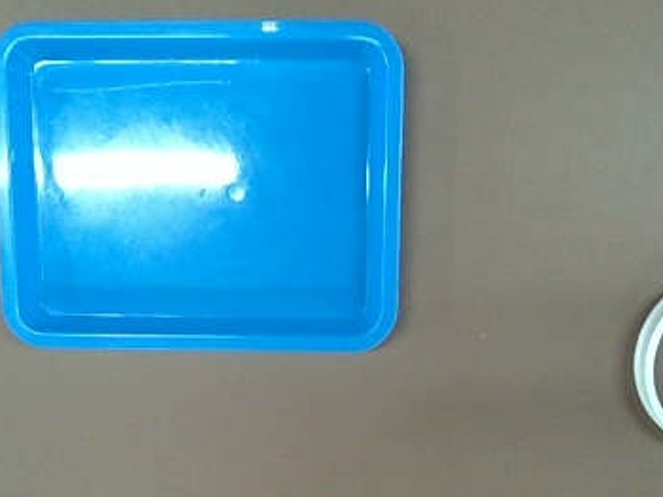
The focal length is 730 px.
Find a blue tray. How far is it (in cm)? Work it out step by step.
Pixel: (199, 174)
Endpoints: (197, 21), (197, 348)
Apparent span = 348 − 21 = 327 px
Actual span ≈ 26.1 cm
Depth = focal length × actual span / apparent span = 730 × 26.1 / 327 = 58.3 cm
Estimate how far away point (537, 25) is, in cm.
59.7
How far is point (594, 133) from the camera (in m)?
0.609
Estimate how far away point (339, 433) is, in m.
0.651
